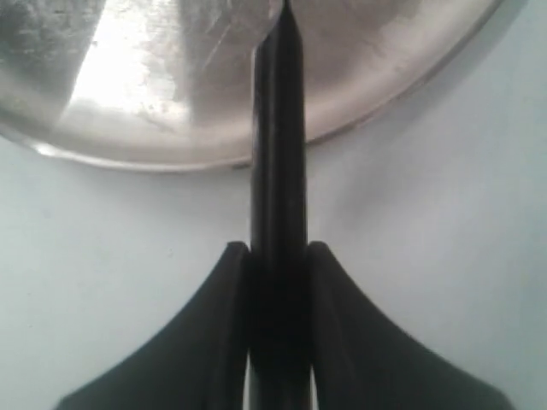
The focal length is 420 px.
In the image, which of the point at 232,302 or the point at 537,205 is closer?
the point at 232,302

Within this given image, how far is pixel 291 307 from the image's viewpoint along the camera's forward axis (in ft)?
0.349

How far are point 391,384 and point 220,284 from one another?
0.045 meters

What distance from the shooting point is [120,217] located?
162 mm

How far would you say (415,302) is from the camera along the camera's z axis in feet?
0.504

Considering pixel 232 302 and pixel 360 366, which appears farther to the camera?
pixel 232 302

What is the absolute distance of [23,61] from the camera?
0.152 meters

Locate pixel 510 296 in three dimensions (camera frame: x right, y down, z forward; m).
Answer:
(0.085, 0.040, 0.152)

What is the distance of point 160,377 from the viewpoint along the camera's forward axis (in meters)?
0.064

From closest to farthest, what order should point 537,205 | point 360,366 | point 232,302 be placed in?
point 360,366
point 232,302
point 537,205

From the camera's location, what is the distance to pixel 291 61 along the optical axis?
11.9 centimetres

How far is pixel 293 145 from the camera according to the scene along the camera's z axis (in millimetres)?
115

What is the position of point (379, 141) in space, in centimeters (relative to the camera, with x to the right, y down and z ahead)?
(4.0, -1.6, 15.8)

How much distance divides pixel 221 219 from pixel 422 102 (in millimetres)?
88

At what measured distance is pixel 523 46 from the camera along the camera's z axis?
15.9 cm

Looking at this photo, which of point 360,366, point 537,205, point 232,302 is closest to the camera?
point 360,366

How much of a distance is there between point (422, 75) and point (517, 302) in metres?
0.088

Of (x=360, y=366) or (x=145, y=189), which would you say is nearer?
(x=360, y=366)

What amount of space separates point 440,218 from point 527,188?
33mm

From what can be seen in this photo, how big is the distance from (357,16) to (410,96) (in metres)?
0.035

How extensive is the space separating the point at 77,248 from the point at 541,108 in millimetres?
181

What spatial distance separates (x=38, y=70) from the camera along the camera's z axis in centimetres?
15.2

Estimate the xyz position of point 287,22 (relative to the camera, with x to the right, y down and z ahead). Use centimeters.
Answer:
(0.4, -4.6, 12.1)
